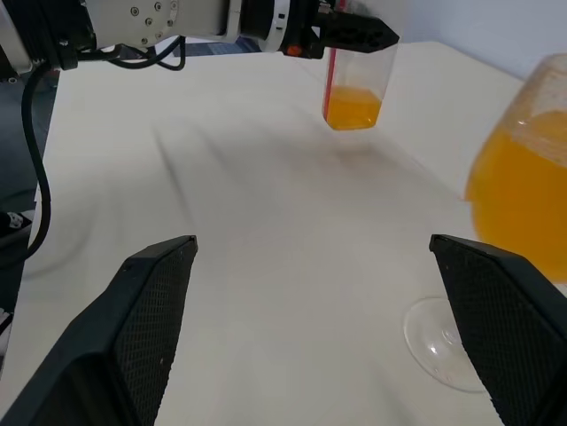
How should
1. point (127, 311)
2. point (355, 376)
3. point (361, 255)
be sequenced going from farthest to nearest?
point (361, 255), point (355, 376), point (127, 311)

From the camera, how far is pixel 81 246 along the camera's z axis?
272 mm

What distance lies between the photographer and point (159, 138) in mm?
398

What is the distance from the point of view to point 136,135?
400 millimetres

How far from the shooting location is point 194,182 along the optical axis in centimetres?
34.2

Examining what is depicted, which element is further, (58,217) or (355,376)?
(58,217)

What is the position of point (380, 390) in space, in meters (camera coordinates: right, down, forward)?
(0.059, 0.103, 0.204)

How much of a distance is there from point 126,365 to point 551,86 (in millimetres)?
181

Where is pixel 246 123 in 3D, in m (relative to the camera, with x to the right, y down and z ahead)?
(-0.041, -0.111, 0.435)

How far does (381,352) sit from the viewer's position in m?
0.221

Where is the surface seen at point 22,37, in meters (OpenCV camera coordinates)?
(-0.162, -0.110, 0.217)

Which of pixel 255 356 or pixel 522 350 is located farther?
pixel 255 356

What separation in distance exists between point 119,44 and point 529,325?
293 mm

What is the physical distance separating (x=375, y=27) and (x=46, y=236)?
0.319 meters

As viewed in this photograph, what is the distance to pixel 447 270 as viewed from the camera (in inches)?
3.74

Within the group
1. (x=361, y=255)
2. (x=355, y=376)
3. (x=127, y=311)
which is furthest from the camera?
(x=361, y=255)

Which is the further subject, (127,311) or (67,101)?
(67,101)

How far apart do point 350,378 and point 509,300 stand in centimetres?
16.0

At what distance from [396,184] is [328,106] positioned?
10.7 centimetres

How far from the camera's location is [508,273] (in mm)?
71

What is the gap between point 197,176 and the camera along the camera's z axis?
35.0cm

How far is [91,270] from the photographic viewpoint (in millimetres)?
256

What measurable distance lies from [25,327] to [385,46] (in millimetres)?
354
